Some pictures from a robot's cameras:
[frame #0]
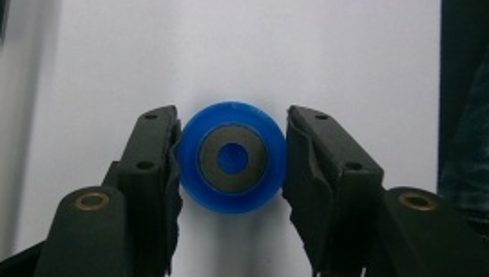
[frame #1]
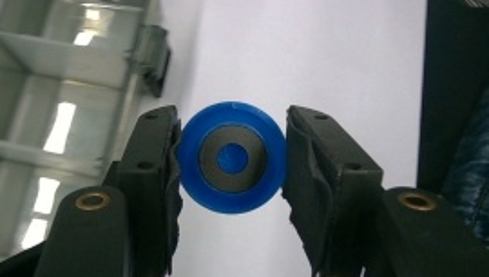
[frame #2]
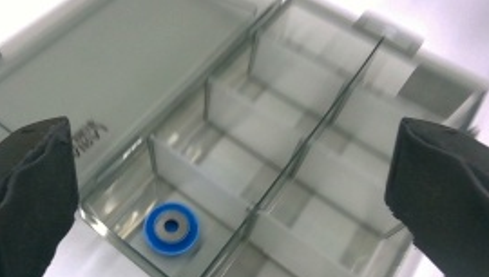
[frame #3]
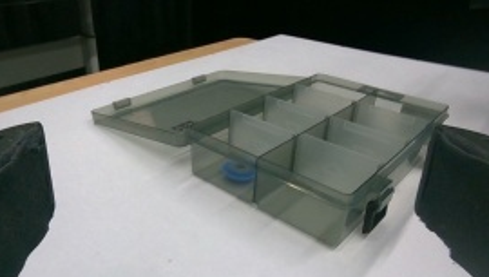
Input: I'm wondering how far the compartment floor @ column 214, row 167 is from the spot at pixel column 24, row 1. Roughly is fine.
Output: Approx. 78 inches.
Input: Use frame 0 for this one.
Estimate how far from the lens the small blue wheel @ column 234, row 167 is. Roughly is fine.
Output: Approx. 4 inches.
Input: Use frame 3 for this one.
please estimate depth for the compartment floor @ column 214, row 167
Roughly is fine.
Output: Approx. 11 inches.
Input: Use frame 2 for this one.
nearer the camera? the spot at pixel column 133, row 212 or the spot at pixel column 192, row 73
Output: The spot at pixel column 133, row 212.
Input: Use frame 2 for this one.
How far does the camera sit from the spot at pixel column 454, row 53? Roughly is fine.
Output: Approx. 12 inches.
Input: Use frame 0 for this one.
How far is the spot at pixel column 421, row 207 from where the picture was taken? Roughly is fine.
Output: Approx. 3 inches.
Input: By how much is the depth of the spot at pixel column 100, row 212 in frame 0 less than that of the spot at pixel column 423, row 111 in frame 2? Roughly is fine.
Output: 8 inches.
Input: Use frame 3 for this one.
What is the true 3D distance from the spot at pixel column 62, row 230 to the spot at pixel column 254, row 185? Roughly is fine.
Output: Approx. 5 inches.
